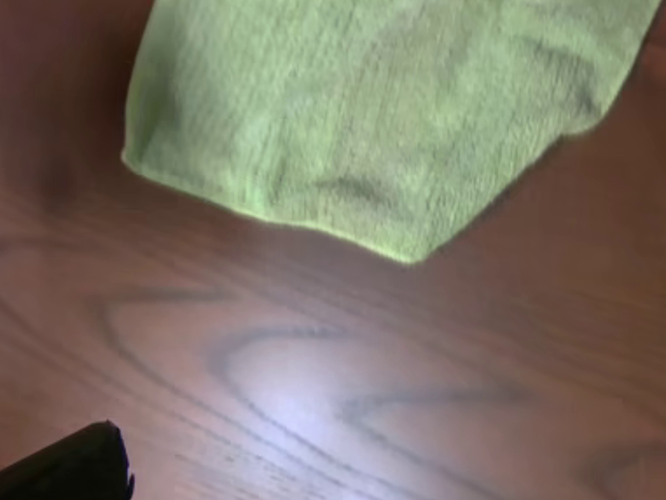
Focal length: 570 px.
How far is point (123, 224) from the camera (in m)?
0.379
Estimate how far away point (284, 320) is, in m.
0.351
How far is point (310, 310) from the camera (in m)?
0.346
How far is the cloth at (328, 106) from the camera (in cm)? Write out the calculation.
True size ≈ 30.1 cm
Endpoints: (128, 106), (609, 106)
Size in pixels = 609 − 128 = 481 px
Depth = focal length × true size ÷ size in pixels = 570 × 30.1 ÷ 481 = 35.7 cm
